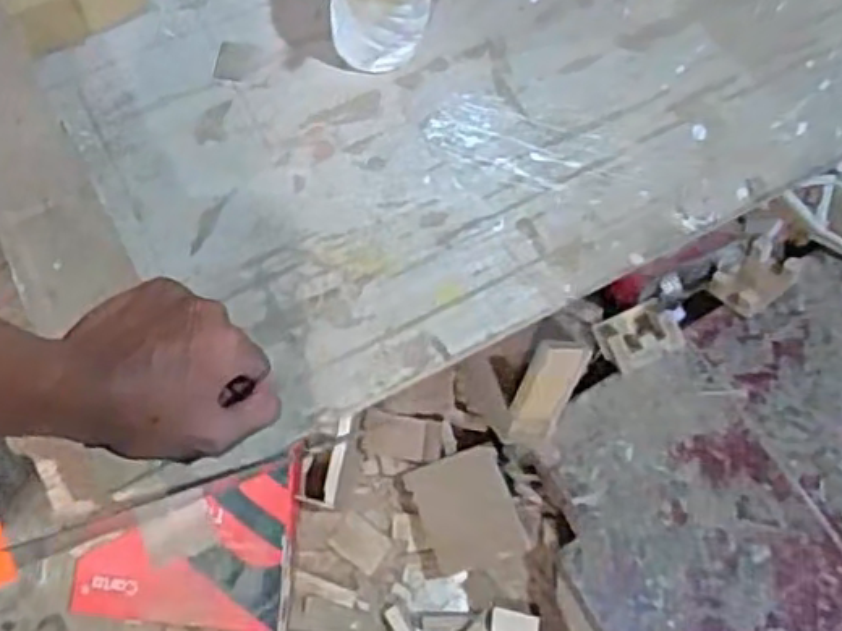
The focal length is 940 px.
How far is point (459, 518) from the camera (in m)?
1.182
